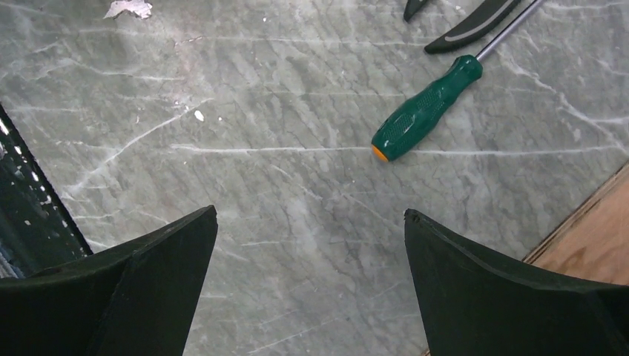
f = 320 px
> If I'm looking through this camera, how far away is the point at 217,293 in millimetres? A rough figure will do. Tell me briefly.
272 mm.
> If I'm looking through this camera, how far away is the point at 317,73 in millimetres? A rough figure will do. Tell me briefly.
227 mm.
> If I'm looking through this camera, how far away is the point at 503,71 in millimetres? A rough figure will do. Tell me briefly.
224 mm.
